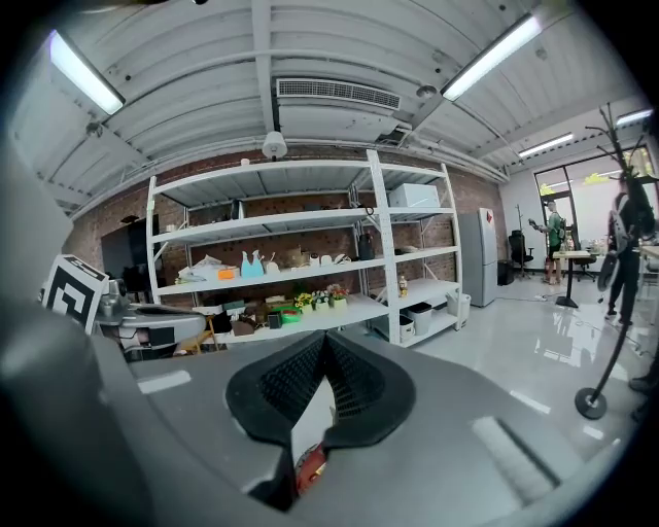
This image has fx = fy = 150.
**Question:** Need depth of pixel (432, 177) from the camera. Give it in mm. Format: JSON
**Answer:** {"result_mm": 1372}

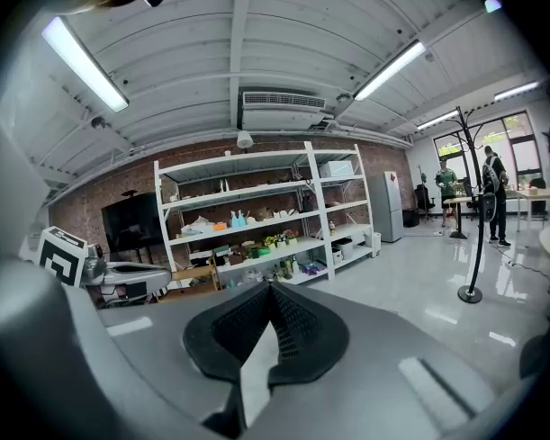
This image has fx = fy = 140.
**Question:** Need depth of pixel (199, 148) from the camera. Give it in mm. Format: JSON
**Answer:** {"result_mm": 1891}

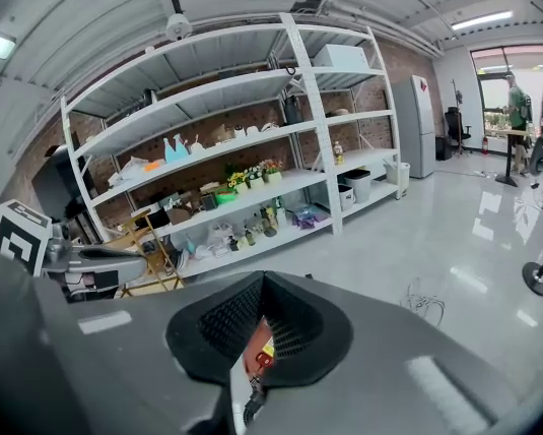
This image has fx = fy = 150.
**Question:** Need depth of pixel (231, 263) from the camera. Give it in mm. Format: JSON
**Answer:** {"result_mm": 1366}

